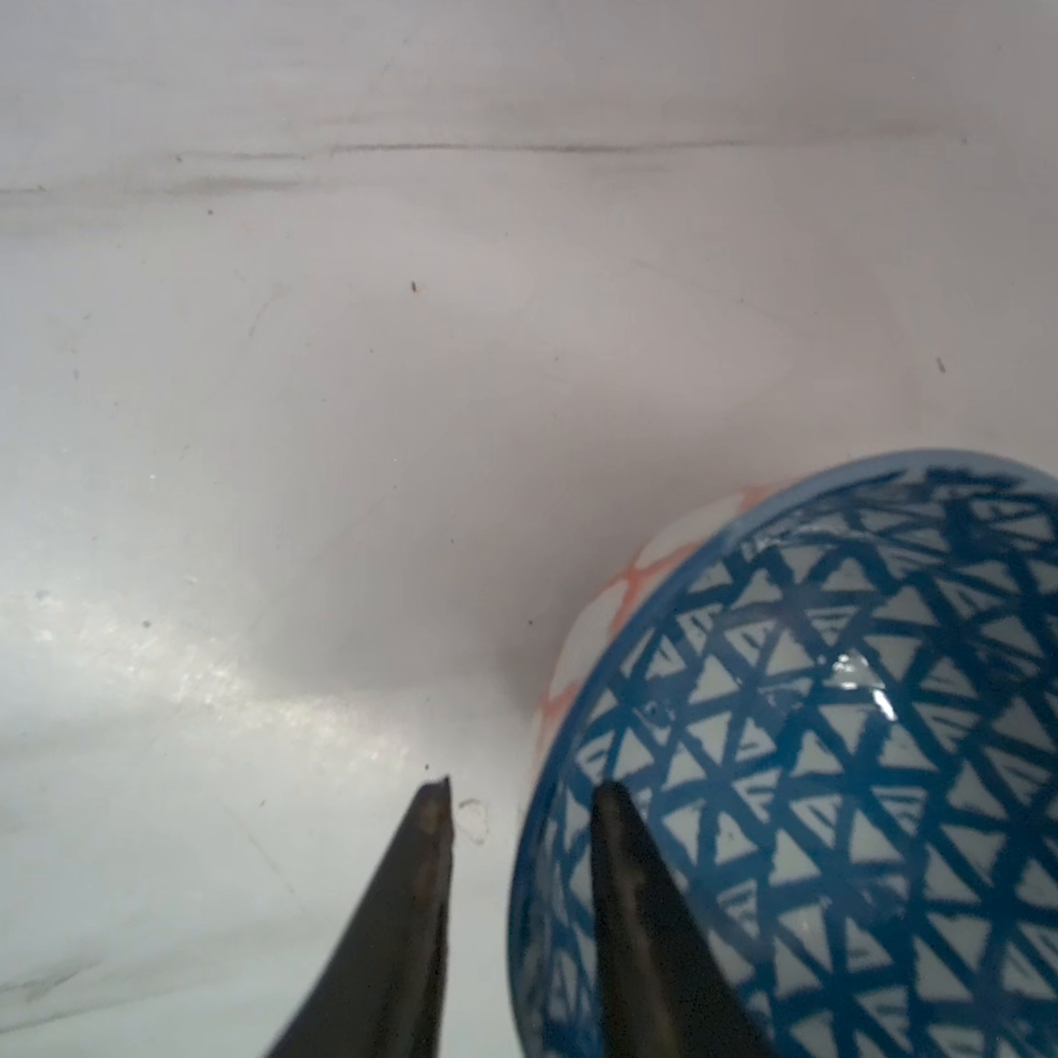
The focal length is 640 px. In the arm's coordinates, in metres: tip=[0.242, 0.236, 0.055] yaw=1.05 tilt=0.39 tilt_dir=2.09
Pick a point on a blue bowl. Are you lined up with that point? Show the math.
Blue bowl: at (886, 713)
Where the gripper would land: (507, 819)
Offset right in the picture ≈ 0.081 m
Offset up in the picture ≈ -0.002 m
Picture right, in the arm's axes = (cos(yaw), sin(yaw)) = (cos(1.05), sin(1.05)) = (0.498, 0.867)
Picture up, in the arm's axes = (-sin(yaw), cos(yaw)) = (-0.867, 0.498)
Move = offset right × picture right + offset up × picture up = 0.081 × (0.498, 0.867) + (-0.002) × (-0.867, 0.498) = (0.042, 0.069) m
Goal = tip + move = (0.242, 0.236) + (0.042, 0.069) = (0.284, 0.305) m
Length of the move = √(0.042² + 0.069²) = 0.081 m
Lined up (within 0.02 m)? 0.081 ≥ 0.02, so no
